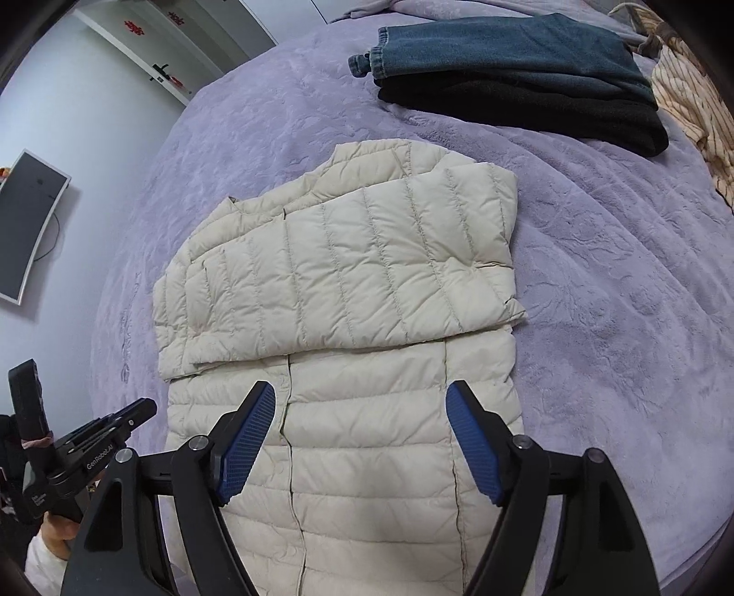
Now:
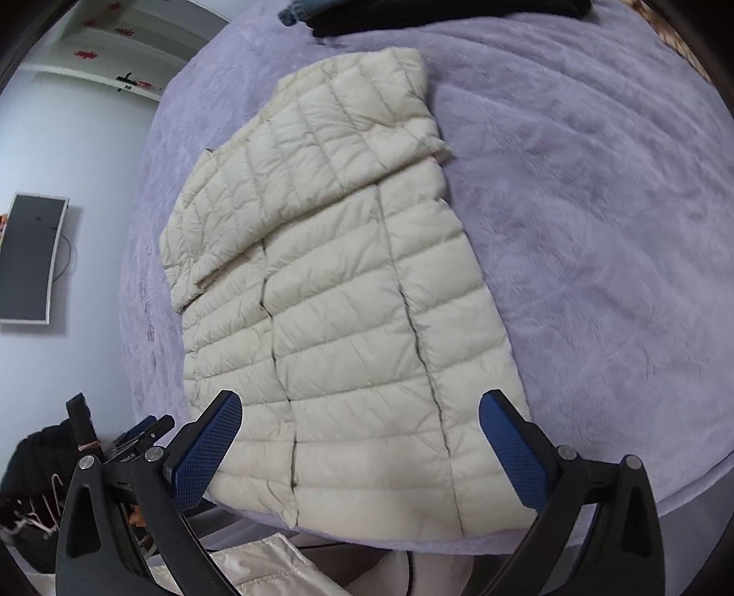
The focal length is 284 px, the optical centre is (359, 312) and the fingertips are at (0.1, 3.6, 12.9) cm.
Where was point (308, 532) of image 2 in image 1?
out of view
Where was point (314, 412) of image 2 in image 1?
[333, 550]
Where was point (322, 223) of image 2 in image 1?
[375, 371]
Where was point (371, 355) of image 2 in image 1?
[409, 520]
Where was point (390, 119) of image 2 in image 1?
[468, 256]
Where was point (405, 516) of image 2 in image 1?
out of view
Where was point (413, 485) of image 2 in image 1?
out of view
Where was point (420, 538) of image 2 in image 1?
out of view
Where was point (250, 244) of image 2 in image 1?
[274, 355]
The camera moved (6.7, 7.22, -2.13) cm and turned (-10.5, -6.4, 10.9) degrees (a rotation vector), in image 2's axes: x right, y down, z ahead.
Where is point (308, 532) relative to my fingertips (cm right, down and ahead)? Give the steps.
Match in image 1: out of view, so can't triangulate
Estimated depth ~ 18.8 cm
Right of the camera ~ -4.5 cm
Down from the camera ~ 19.1 cm
Offset = (right, down, depth) - fingertips = (-4.5, 19.1, 18.8) - (0.1, 3.6, 12.9) = (-4.6, 15.5, 5.9) cm
Is that point where the fingertips would close? no
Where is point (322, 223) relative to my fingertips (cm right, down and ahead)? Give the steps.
Match in image 1: (375, 371)
Lens distortion: small
With the camera's turn undone = (375, 371) rotated by (10.5, 6.4, -10.9) degrees = (412, 312)
Parallax in x = 412 - 322 = 90 px
Pixels from centre = 412 - 359 = 53 px
Depth = (focal length * move right - pixels from centre * move ahead) / parallax = (284 * 6.7 - 53 * (-2.13)) / 90 = (1902.8 - (-112.89)) / 90 = 2015.69 / 90 = 22.4 cm
Right of the camera ~ -3.1 cm
Down from the camera ~ -7.3 cm
Offset = (right, down, depth) - fingertips = (-3.1, -7.3, 22.4) - (0.1, 3.6, 12.9) = (-3.2, -10.9, 9.5) cm
Is that point where the fingertips would close? no
